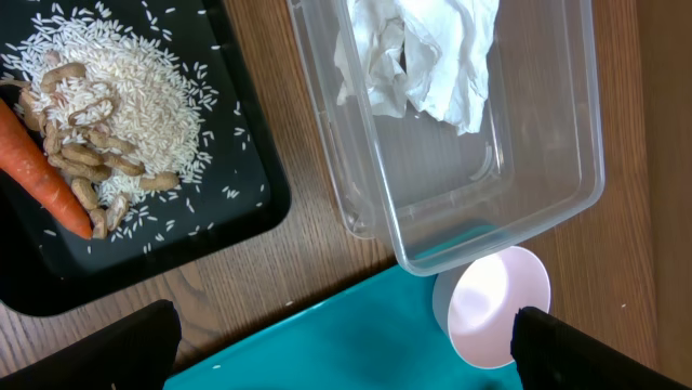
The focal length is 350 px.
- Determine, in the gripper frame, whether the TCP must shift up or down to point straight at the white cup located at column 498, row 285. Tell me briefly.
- The gripper should go down.
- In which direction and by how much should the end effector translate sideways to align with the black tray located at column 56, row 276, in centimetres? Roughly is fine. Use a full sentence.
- The left/right gap between the gripper fingers and the black tray located at column 56, row 276 measures 21 cm to the left.
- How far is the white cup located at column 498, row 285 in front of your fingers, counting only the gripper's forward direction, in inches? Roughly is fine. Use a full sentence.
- The approach-axis offset between the TCP and the white cup located at column 498, row 285 is 9 in.
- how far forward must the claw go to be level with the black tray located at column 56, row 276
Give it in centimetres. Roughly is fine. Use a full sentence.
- To be level with the black tray located at column 56, row 276, the gripper must still advance 13 cm.
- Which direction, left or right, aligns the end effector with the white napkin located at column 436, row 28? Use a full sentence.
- Relative to the end effector, the white napkin located at column 436, row 28 falls on the right.
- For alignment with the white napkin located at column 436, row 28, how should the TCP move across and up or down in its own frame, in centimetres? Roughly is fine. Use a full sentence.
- It's 6 cm to the right and 7 cm up in the gripper's frame.
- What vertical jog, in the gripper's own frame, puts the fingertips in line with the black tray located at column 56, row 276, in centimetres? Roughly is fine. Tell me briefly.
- Move 9 cm down.
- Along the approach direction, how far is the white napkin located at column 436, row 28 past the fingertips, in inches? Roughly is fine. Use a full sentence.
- The along-axis distance from the fingertips to the white napkin located at column 436, row 28 works out to 8 in.
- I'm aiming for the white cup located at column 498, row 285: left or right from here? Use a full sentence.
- Compared with the jaws, the white cup located at column 498, row 285 is off to the right.
